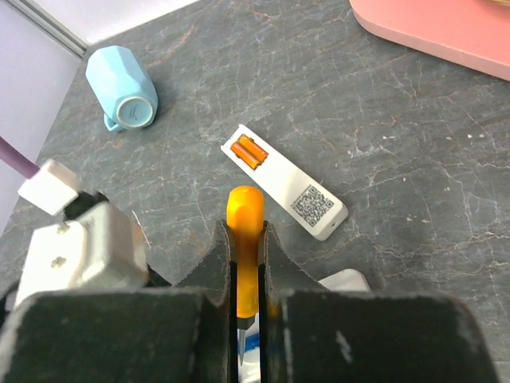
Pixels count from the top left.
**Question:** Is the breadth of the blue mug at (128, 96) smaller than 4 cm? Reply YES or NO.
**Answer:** NO

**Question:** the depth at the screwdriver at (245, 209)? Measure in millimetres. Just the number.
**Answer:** 126

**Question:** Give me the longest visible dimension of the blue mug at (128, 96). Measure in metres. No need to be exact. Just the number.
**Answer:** 0.12

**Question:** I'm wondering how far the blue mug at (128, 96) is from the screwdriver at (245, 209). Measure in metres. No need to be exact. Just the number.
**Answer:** 0.34

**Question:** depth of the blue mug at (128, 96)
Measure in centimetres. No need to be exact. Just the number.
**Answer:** 39

